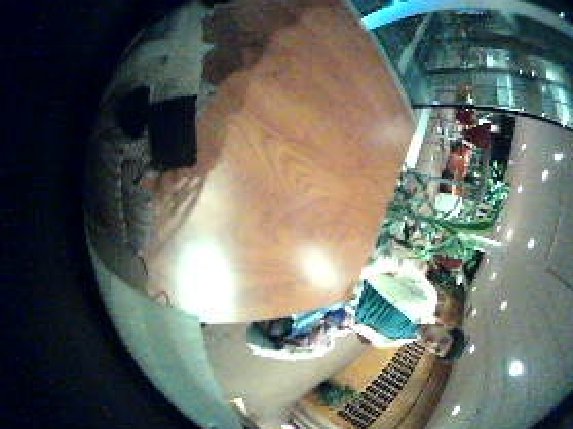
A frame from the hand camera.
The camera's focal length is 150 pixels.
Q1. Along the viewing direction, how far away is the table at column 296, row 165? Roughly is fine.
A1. 23 centimeters

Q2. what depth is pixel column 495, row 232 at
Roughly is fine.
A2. 152 centimeters

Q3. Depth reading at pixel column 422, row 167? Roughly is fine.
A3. 197 centimeters

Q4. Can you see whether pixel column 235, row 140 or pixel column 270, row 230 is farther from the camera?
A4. pixel column 270, row 230

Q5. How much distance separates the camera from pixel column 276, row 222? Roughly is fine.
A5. 24 centimeters

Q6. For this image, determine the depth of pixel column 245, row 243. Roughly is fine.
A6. 23 centimeters

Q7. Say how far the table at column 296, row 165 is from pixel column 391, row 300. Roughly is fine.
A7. 79 centimeters

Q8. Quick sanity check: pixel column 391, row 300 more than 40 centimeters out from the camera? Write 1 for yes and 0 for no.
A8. 1

